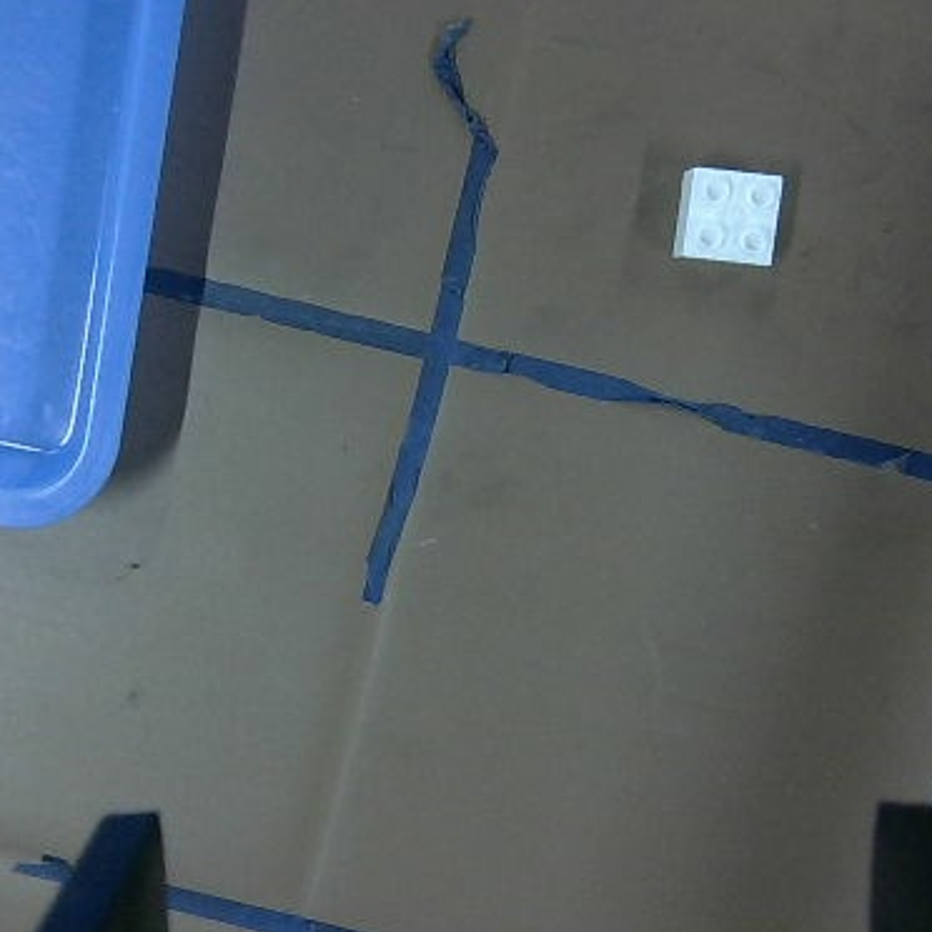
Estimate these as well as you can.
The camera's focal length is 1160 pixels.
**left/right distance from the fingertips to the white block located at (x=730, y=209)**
Right 3.7 inches.

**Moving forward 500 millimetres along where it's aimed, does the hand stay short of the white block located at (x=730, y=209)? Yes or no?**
No.

